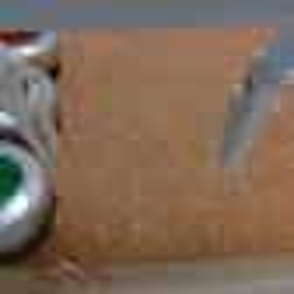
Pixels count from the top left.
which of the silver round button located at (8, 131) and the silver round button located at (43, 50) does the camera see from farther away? the silver round button located at (43, 50)
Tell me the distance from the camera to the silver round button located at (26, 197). 214 millimeters
